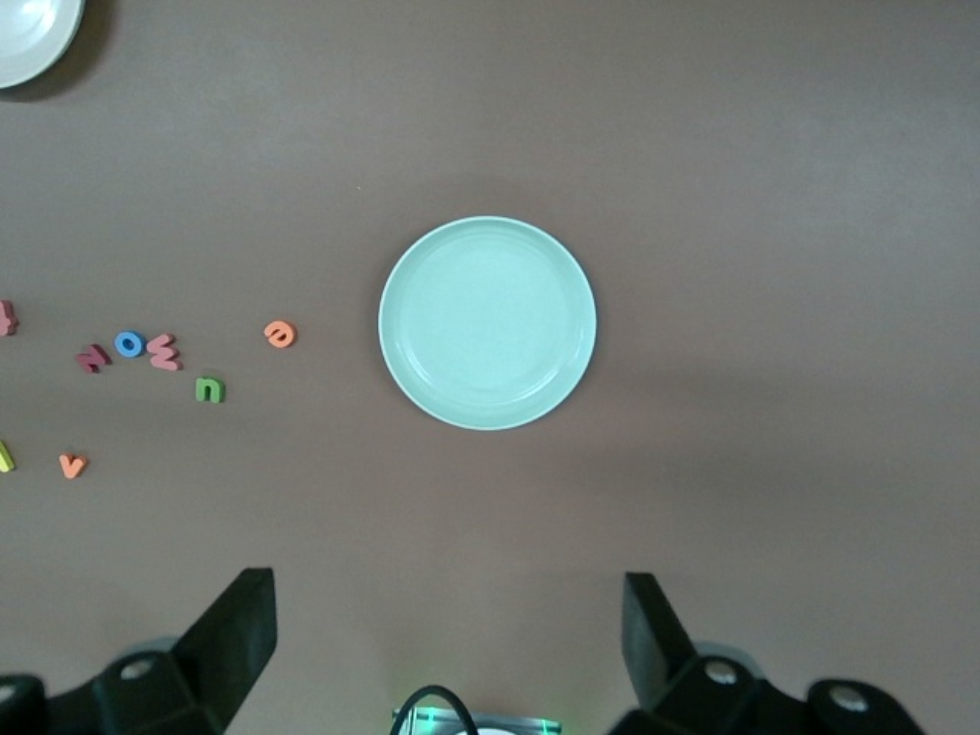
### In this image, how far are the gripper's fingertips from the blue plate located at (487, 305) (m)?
0.411 meters

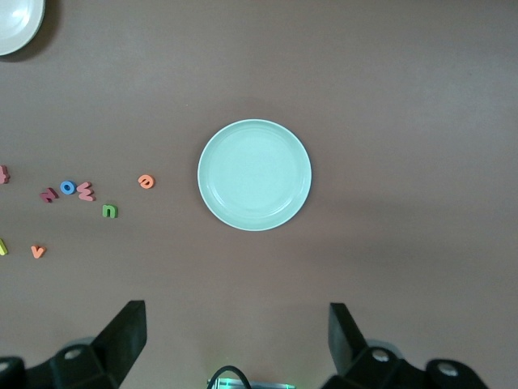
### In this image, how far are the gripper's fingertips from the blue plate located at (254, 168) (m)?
0.416 meters

